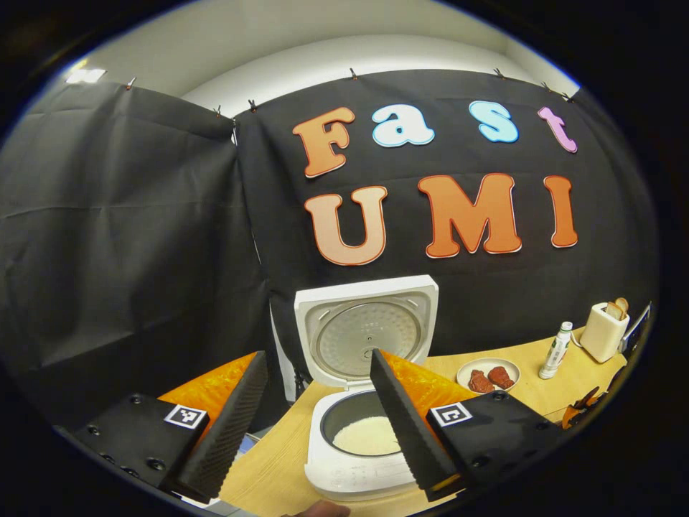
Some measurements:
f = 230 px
In the comparison between the spot at (x=297, y=247) and the spot at (x=461, y=267), the closer to the camera is the spot at (x=461, y=267).
In the comparison between the spot at (x=319, y=278) and the spot at (x=402, y=154), the closer to the camera is the spot at (x=402, y=154).
In the comparison between the spot at (x=422, y=138) and the spot at (x=344, y=148), the closer to the camera is the spot at (x=422, y=138).
The spot at (x=444, y=200) appears at a camera distance of 71.7 centimetres.
The distance of the spot at (x=402, y=154) from the spot at (x=444, y=200) is about 24.2 centimetres.
In the real scene, the spot at (x=297, y=247) and the spot at (x=422, y=138) are separated by 72.2 centimetres, point to point.
The segment joining the spot at (x=319, y=278) and the spot at (x=461, y=267) has a length of 56.9 centimetres.
